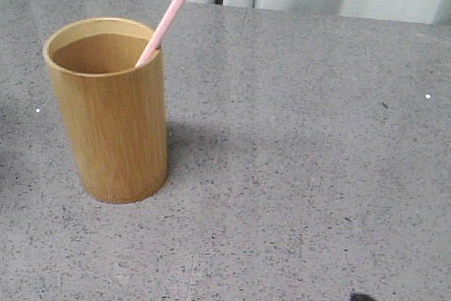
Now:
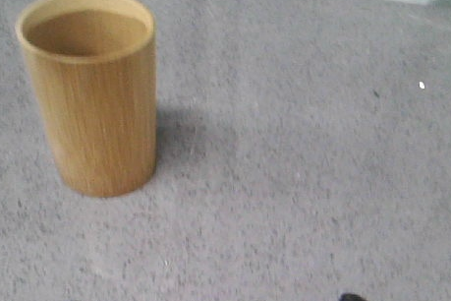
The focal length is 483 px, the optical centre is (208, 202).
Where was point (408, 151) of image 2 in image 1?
[416, 157]
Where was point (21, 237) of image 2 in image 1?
[65, 237]
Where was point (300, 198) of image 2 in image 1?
[315, 200]
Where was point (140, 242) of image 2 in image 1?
[170, 240]
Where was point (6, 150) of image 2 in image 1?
[50, 163]
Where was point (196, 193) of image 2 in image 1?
[219, 197]
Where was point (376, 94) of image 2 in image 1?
[385, 106]
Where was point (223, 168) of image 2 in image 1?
[244, 175]
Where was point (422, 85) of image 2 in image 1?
[428, 96]
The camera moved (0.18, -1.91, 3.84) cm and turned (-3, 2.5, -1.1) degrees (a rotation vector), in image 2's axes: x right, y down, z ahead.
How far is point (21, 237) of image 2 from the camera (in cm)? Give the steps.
Match in image 1: (65, 237)
Lens distortion: small
Without the rotation = (65, 237) rotated by (3, -2.5, 1.1) degrees = (42, 209)
Parallax in y = 209 - 237 = -28 px
Pixels from centre = 209 - 202 = 7 px
Depth = (focal length * move down - pixels from centre * move ahead) / parallax = (483 * (-1.91) - 7 * 3.84) / (-28) = (-922.53 - 26.88) / (-28) = -949.41 / (-28) = 33.9 cm
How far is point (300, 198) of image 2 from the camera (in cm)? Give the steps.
Match in image 1: (315, 200)
Lens distortion: small
Without the rotation = (315, 200) rotated by (3, -2.5, 1.1) degrees = (293, 177)
Parallax in y = 177 - 198 = -21 px
Pixels from centre = 177 - 202 = -25 px
Depth = (focal length * move down - pixels from centre * move ahead) / parallax = (483 * (-1.91) - (-25) * 3.84) / (-21) = (-922.53 - (-96)) / (-21) = -826.53 / (-21) = 39.4 cm
